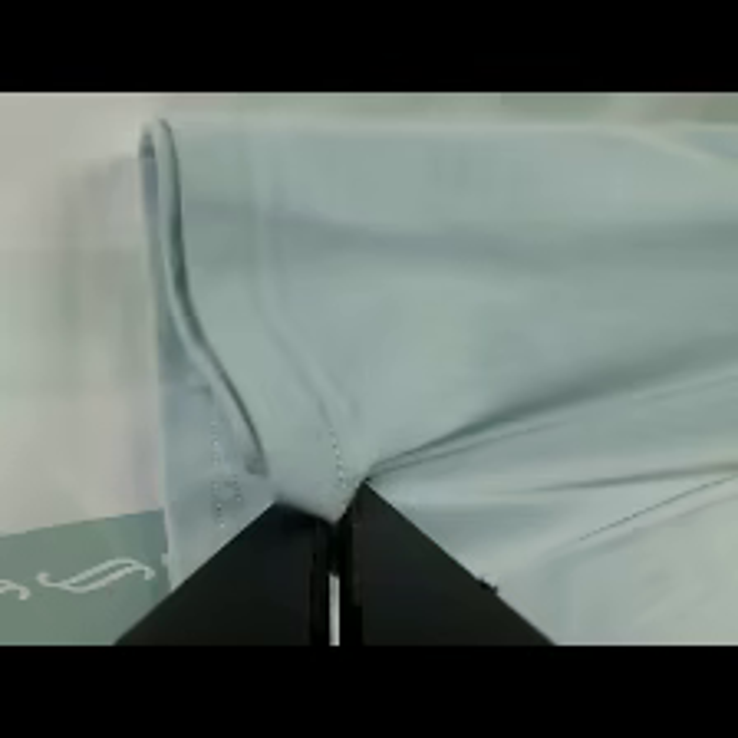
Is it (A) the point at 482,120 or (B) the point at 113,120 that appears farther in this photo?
(A) the point at 482,120

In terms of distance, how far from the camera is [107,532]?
0.229 metres

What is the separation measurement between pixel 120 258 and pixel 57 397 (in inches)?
1.62

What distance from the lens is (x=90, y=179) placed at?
0.641 feet

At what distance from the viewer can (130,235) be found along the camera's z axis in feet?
0.669

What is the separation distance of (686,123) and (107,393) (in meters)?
0.196

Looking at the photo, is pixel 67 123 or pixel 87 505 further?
pixel 87 505

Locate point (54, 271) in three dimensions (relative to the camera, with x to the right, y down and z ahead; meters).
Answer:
(-0.073, -0.028, 0.199)

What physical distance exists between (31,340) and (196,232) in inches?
2.02

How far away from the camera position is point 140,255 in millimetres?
207

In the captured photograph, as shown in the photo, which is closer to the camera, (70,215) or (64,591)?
(70,215)

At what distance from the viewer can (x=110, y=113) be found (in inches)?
7.57

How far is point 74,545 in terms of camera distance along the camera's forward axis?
0.744 ft

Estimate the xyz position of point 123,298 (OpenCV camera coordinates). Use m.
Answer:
(-0.058, -0.022, 0.209)

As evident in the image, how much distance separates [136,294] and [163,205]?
0.025 metres

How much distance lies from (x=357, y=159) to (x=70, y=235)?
0.079 metres

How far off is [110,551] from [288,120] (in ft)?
0.433

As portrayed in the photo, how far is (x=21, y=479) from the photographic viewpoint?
0.707 feet

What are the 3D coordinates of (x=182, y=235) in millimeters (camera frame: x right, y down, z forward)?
(-43, -39, 212)

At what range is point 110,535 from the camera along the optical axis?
0.229 metres

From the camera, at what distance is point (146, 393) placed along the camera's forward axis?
0.220 m
